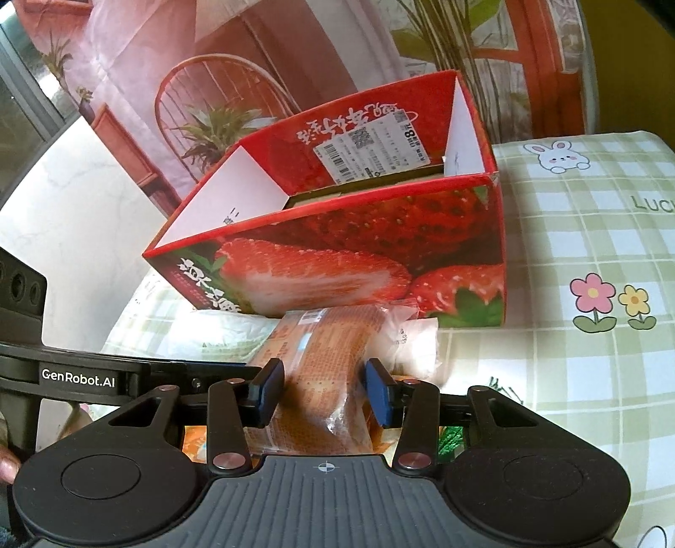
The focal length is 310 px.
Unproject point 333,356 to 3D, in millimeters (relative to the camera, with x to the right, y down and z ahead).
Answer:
(5, 28, 139)

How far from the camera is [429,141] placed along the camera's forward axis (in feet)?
1.062

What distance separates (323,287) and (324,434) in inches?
4.97

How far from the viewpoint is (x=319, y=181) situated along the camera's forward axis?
1.394 ft

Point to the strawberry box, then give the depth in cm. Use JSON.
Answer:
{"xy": [338, 261], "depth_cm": 20.3}

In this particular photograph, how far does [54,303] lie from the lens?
922 millimetres

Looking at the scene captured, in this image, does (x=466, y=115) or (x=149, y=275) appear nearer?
(x=466, y=115)

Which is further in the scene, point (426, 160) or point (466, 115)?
point (426, 160)

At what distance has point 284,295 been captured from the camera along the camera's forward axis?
10.12 inches

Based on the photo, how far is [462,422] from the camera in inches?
3.21

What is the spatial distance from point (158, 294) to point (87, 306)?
853 mm

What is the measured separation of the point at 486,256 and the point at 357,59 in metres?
0.439

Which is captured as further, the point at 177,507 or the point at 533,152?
the point at 533,152

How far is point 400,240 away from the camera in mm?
172

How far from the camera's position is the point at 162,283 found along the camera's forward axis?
53.5cm

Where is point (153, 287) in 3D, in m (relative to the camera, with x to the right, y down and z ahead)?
(-0.325, -0.013, 0.544)

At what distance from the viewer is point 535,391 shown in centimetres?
16.8

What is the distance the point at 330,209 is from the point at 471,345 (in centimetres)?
14.4
